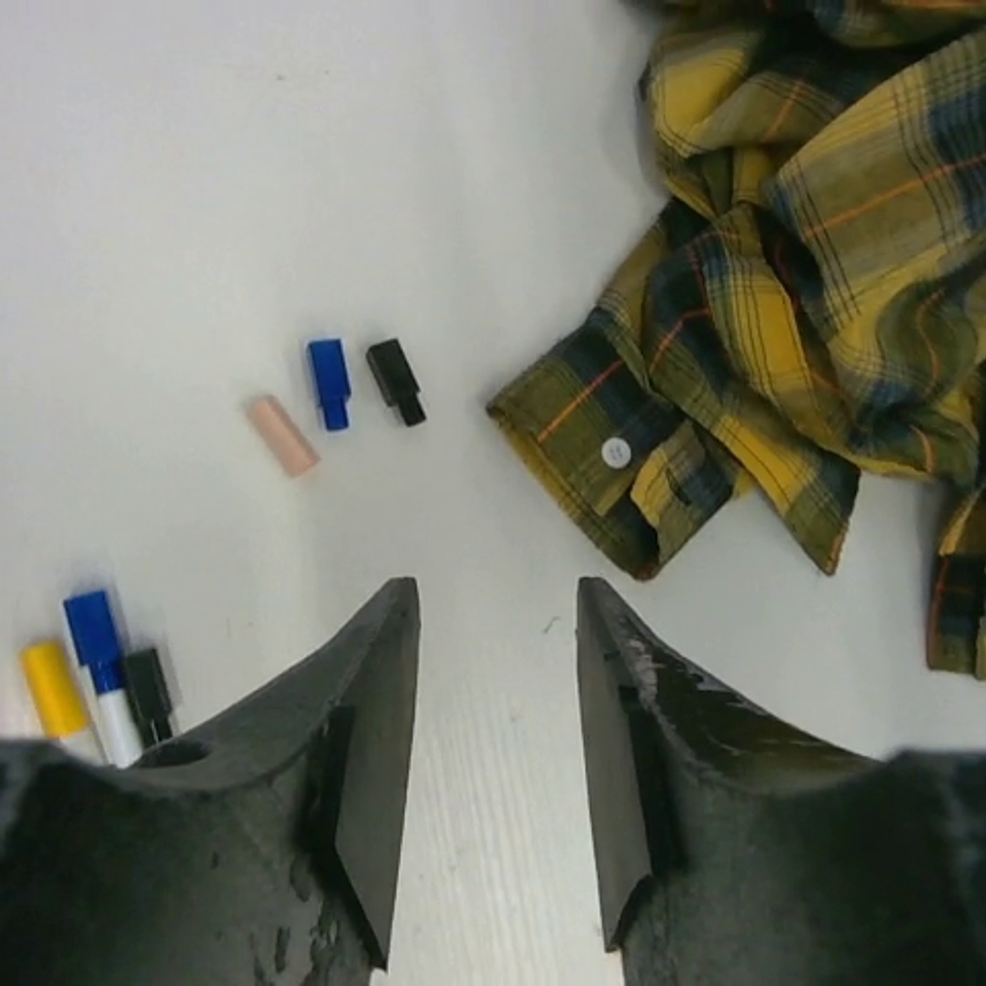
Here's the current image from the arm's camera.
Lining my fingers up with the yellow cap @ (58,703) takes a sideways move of 13.9 cm to the left.
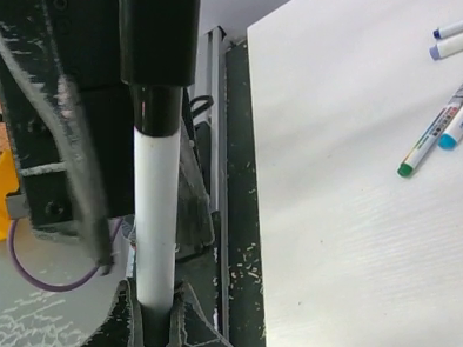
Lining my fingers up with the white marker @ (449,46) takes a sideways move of 25.3 cm to the right.
